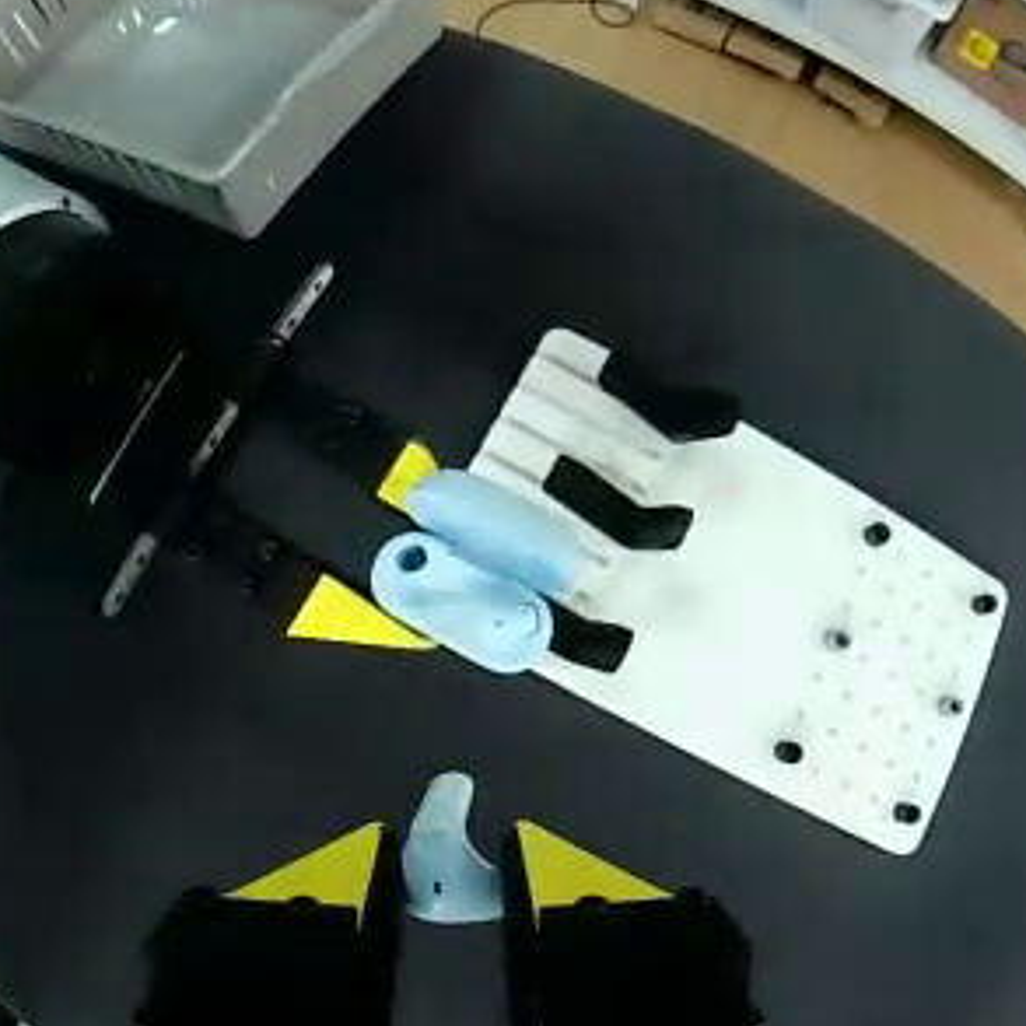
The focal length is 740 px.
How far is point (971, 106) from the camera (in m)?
1.117
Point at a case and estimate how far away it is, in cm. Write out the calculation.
Pixel: (467, 593)
Edge pixels: (375, 559), (545, 650)
Apparent size = √((545 - 375)² + (650 - 559)²) = 193 px
Actual size ≈ 5.1 cm
Distance from the camera = focal length × actual size / apparent size = 740 × 5.1 / 193 = 19.6 cm
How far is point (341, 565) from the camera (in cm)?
35.2
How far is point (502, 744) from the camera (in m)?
0.335
